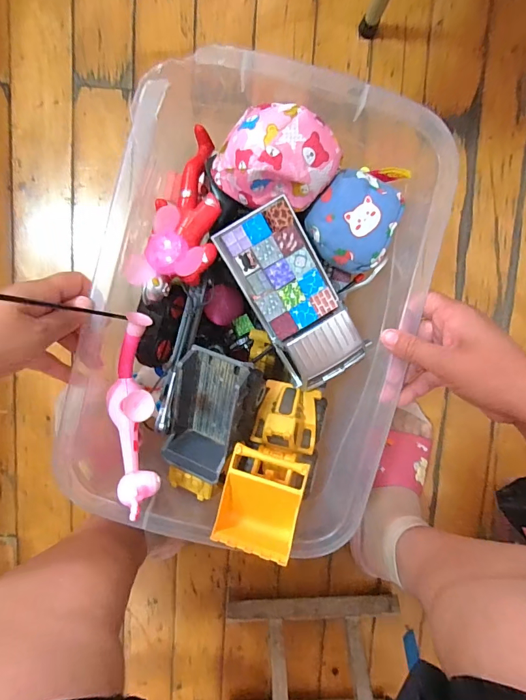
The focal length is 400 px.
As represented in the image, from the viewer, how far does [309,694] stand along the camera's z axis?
0.631m

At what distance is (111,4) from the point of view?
0.497m

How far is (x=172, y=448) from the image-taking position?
370mm

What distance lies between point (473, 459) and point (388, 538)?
0.251m

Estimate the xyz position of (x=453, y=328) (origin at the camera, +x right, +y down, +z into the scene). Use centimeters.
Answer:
(14.2, -1.6, 29.8)

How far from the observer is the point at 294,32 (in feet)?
1.697

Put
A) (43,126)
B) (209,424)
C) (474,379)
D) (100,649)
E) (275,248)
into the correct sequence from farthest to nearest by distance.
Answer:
(43,126) > (209,424) > (275,248) > (474,379) > (100,649)

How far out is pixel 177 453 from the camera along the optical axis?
369 mm

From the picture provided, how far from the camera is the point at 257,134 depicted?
32.0 cm

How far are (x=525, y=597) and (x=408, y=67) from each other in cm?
60.7

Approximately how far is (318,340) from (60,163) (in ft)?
1.386

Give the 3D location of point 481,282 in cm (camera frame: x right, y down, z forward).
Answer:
(31.1, -9.6, 56.8)

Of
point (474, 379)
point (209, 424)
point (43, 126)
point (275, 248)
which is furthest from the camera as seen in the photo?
point (43, 126)

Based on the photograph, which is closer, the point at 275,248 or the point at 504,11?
the point at 275,248

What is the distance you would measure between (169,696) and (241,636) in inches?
5.88

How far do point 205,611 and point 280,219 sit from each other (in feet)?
1.871

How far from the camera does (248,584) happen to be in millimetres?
592

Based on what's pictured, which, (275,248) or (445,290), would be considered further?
(445,290)

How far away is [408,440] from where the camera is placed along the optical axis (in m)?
0.532

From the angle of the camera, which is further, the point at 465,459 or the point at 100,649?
the point at 465,459

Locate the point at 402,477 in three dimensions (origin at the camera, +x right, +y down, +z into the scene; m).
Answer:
(0.174, 0.159, 0.499)

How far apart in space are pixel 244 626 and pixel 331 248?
0.569m

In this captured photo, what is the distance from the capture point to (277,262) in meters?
0.341
